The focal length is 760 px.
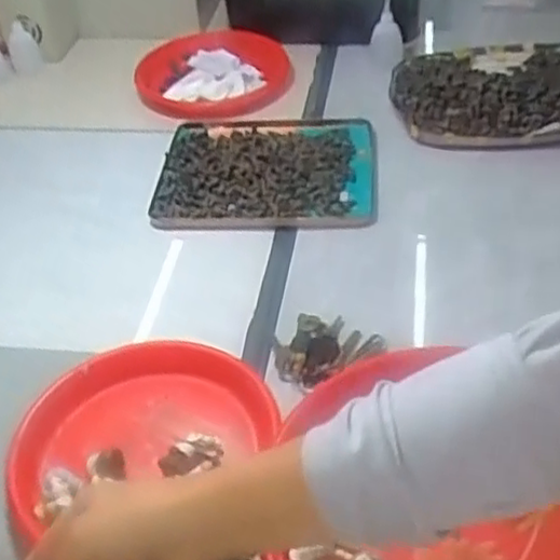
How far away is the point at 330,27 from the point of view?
3.998ft

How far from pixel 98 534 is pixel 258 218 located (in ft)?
1.75

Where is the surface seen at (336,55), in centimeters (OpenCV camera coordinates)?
(8.6, -34.5, 116.3)

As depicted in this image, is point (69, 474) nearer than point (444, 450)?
No

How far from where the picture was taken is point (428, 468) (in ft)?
1.17

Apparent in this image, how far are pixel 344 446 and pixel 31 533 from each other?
33.1 cm

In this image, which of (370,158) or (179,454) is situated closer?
(179,454)

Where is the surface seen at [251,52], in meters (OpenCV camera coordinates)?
(-0.044, -0.358, 1.192)

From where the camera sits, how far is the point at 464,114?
0.97 meters

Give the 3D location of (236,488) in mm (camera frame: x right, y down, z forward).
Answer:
(-23, 109, 394)

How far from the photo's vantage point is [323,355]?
0.69 meters

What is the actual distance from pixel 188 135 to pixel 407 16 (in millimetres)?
442

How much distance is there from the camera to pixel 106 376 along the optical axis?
2.197 ft

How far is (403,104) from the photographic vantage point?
3.410ft

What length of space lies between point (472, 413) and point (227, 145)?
722 mm

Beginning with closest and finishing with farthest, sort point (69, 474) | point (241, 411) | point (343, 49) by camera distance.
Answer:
point (69, 474)
point (241, 411)
point (343, 49)

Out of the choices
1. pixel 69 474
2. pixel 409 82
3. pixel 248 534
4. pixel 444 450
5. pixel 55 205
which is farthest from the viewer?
pixel 409 82

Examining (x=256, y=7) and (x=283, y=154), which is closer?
(x=283, y=154)

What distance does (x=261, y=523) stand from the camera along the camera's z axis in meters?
0.39

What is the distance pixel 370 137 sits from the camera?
99.1cm

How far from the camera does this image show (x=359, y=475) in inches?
14.48

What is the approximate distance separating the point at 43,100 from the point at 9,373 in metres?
0.62

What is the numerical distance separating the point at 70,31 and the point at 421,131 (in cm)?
65.0
